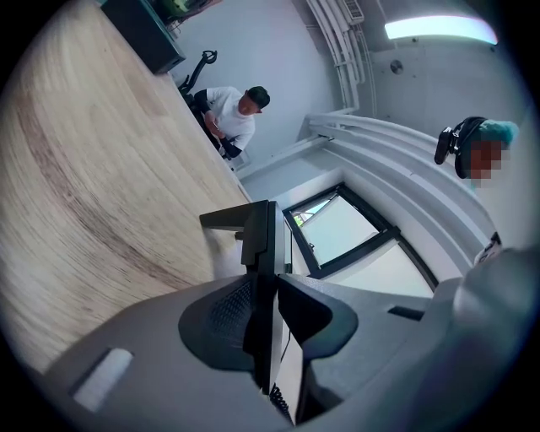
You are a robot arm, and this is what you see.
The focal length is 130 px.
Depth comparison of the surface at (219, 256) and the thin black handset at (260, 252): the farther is the surface at (219, 256).
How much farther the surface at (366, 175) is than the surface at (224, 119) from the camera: 28.3 cm.
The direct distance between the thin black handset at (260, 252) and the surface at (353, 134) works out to 171.2 cm.
